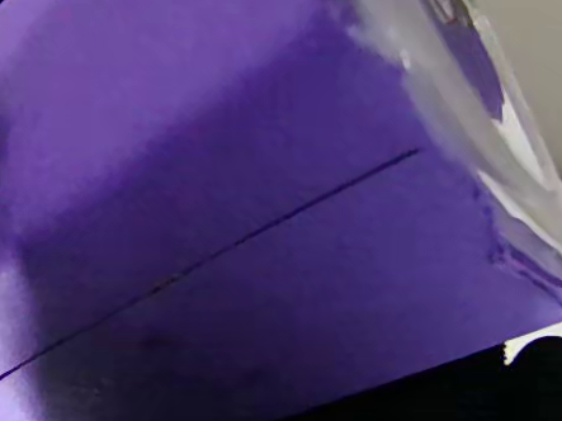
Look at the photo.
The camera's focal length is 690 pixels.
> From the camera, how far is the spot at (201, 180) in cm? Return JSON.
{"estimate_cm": 7.2}
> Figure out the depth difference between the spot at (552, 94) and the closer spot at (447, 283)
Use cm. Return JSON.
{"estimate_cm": 32.2}
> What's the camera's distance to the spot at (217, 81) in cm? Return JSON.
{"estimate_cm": 6.5}
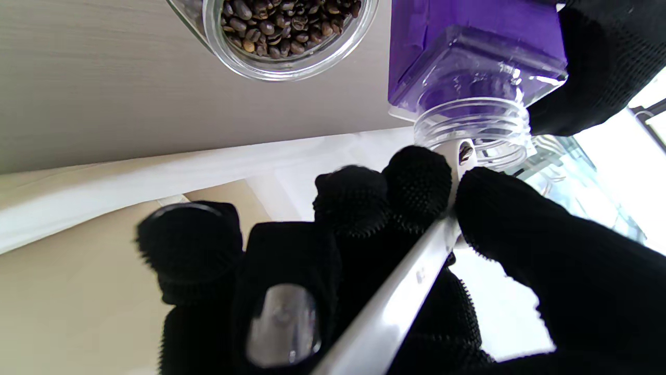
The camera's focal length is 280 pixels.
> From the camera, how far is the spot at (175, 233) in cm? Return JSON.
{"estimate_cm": 6.0}
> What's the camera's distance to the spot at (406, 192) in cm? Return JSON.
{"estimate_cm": 7.6}
